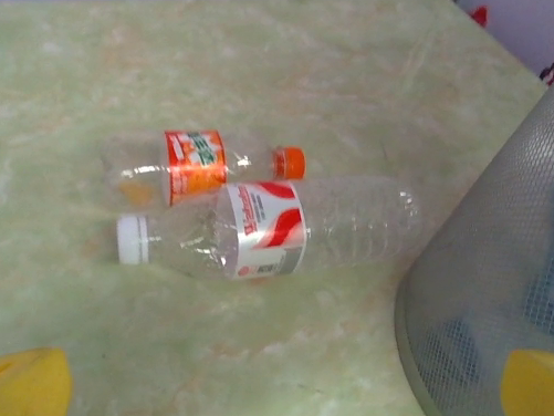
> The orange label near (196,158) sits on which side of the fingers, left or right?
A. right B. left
B
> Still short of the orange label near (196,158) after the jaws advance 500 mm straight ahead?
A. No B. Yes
A
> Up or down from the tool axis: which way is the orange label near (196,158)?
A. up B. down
B
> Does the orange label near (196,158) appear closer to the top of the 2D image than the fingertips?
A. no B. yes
B
